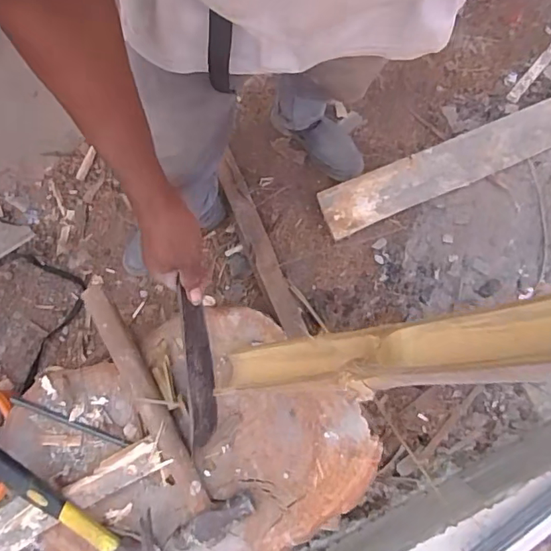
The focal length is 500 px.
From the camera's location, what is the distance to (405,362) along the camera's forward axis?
358 mm

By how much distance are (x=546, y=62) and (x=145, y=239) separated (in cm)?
123.1

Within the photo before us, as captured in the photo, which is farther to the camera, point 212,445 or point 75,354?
point 75,354

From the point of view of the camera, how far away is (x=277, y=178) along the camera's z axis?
1231 millimetres

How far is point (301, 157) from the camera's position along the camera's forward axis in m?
1.244

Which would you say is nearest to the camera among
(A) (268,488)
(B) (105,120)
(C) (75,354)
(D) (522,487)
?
(B) (105,120)

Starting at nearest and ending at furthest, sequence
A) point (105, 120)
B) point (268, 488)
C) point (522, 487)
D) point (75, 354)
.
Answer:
1. point (105, 120)
2. point (268, 488)
3. point (522, 487)
4. point (75, 354)

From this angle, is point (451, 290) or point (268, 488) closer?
point (268, 488)

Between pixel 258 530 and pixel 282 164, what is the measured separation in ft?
2.835

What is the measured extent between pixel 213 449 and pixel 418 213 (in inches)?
32.00

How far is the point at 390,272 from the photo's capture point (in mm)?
1197

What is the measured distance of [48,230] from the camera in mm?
1229

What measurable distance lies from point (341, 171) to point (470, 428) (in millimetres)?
653

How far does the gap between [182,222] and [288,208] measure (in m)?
0.731

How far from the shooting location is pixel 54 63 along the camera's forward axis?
1.245 feet

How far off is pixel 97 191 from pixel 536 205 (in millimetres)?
1083

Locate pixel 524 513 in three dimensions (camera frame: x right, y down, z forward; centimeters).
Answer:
(41.8, 39.9, 87.7)

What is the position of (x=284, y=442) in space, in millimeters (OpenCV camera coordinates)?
(10, 201, 616)

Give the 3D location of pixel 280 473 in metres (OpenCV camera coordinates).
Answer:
(0.005, 0.235, 0.611)

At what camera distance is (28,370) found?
113.4 cm

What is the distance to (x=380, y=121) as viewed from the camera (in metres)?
1.252

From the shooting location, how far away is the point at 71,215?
1.227 meters

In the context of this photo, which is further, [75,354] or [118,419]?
[75,354]
